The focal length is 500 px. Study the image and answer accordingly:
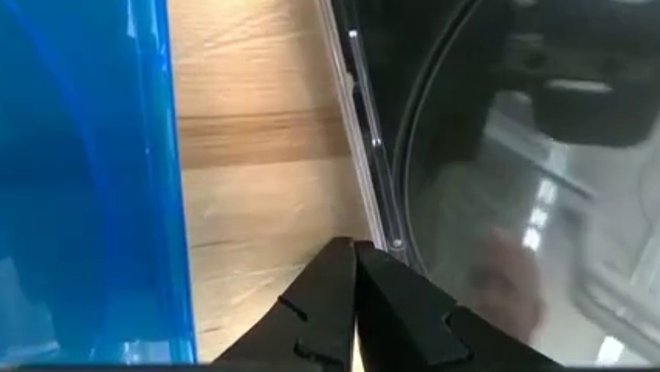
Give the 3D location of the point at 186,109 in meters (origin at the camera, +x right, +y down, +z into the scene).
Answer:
(-0.022, -0.012, 0.077)

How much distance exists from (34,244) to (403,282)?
0.196 feet

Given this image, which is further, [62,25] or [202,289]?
[202,289]

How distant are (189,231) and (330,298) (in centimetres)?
2.7

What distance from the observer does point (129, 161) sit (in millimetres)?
79

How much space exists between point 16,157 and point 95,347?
36 mm

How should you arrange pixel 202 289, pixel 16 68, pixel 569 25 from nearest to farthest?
pixel 16 68
pixel 202 289
pixel 569 25

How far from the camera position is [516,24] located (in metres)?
0.104

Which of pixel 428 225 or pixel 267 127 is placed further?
pixel 428 225

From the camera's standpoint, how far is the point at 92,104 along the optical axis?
74mm

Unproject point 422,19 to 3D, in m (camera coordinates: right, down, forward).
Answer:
(0.017, -0.031, 0.094)

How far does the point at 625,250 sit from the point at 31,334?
6.09 inches

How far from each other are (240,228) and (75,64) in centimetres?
3.7

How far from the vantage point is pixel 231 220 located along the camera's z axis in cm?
8.7

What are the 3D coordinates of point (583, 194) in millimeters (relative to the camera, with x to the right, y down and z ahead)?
(66, 2, 134)

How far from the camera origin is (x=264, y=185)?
0.087m

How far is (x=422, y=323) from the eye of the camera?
0.069 meters

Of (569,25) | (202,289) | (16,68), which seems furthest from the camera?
(569,25)

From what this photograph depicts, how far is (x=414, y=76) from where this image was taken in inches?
3.82

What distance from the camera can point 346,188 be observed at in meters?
0.097

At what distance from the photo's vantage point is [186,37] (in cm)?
7.4

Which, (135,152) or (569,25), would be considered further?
(569,25)

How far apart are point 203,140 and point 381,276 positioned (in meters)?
0.037
